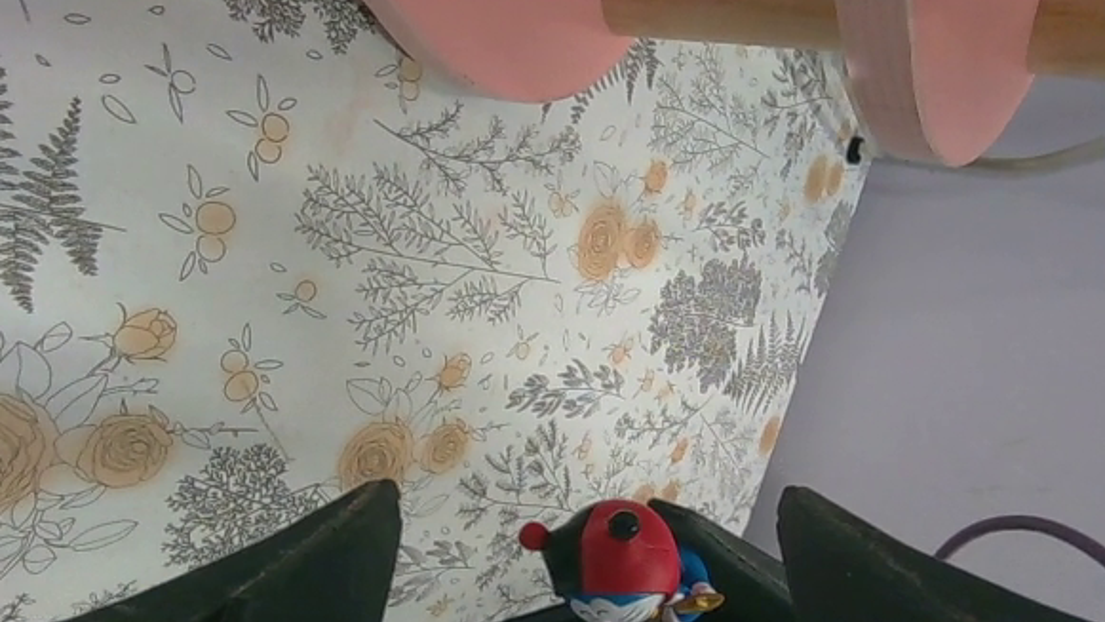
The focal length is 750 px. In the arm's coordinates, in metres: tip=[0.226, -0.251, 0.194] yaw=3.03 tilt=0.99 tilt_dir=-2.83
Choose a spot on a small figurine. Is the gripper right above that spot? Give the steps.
Small figurine: pixel (619, 567)
Where the gripper would land: (153, 306)
Error right in the image ~ 0.003 m
Error up in the image ~ -0.017 m
Image right, in the arm's axes = (cos(yaw), sin(yaw)) = (cos(3.03), sin(3.03)) = (-0.994, 0.111)
Image up, in the arm's axes = (-sin(yaw), cos(yaw)) = (-0.111, -0.994)
Move = error right * image right + error up * image up = 0.003 * (-0.994, 0.111) + (-0.017) * (-0.111, -0.994) = (-0.001, 0.017) m
New position = tip + move = (0.226, -0.251) + (-0.001, 0.017) = (0.225, -0.234) m
Length of the move = sqrt((-0.001)**2 + 0.017**2) = 0.017 m
Lined up (within 0.02 m)? 0.017 < 0.02, so yes
